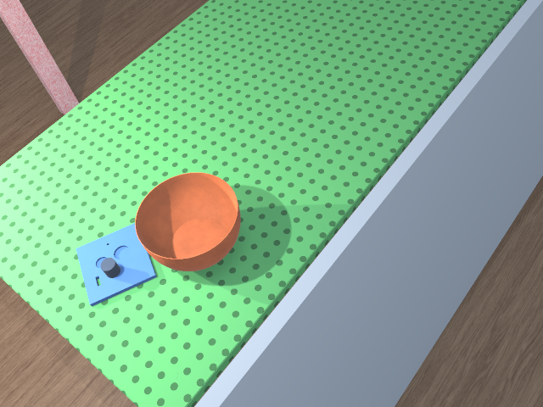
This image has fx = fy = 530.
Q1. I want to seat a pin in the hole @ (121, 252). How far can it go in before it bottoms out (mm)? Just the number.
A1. 5

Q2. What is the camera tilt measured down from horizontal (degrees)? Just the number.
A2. 53

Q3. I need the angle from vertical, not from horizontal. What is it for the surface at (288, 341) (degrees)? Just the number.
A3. 0

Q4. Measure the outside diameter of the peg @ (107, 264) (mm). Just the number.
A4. 31

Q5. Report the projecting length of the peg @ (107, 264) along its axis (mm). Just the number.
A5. 31

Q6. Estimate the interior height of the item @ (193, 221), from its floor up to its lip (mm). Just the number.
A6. 105

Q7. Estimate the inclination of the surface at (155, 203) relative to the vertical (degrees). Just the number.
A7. 8

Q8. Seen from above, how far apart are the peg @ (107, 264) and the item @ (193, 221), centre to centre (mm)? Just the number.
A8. 189

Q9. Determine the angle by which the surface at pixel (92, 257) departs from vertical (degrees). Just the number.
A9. 89

